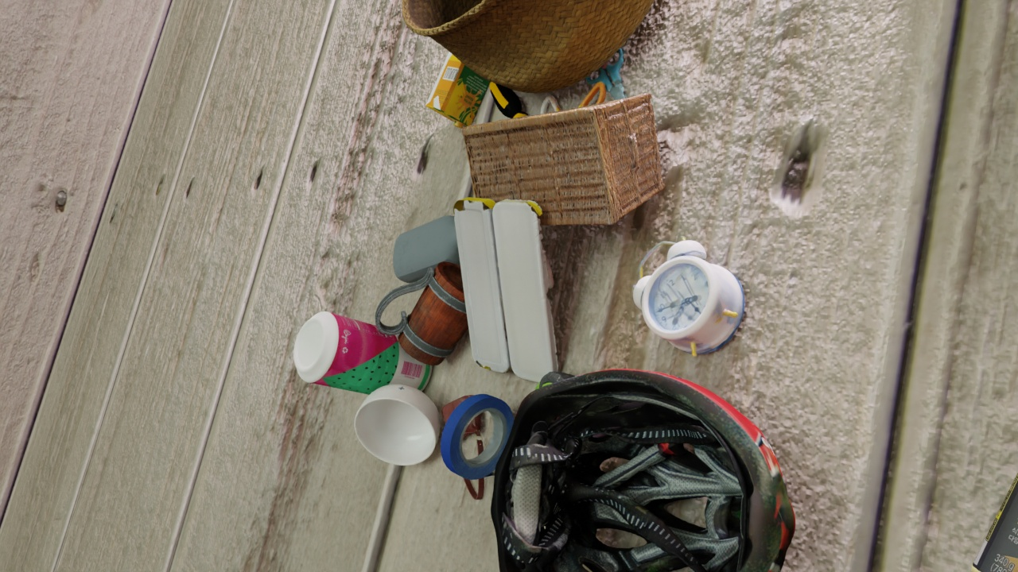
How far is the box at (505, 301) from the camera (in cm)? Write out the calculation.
Endpoints: (502, 200), (523, 379)
Actual span ≈ 20.1 cm
Apparent span = √((523 − 502)² + (379 − 200)²) = 180 px
Focal length ≈ 730 px
Distance = focal length × actual span / apparent span = 730 × 20.1 / 180 = 81.5 cm
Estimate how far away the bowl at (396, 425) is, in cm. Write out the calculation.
Endpoints: (353, 423), (440, 423)
Actual span ≈ 10.8 cm
Apparent span = 440 − 353 = 87 px
Distance = focal length × actual span / apparent span = 730 × 10.8 / 87 = 90.6 cm
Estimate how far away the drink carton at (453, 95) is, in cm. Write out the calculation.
Endpoints: (470, 69), (446, 118)
Actual span ≈ 7.7 cm
Apparent span = √((470 − 446)² + (118 − 69)²) = 55 px
Distance = focal length × actual span / apparent span = 730 × 7.7 / 55 = 102.2 cm
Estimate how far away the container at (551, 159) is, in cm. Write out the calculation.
Endpoints: (473, 187), (659, 153)
Actual span ≈ 20.5 cm
Apparent span = √((659 − 473)² + (187 − 153)²) = 189 px
Distance = focal length × actual span / apparent span = 730 × 20.5 / 189 = 79.2 cm
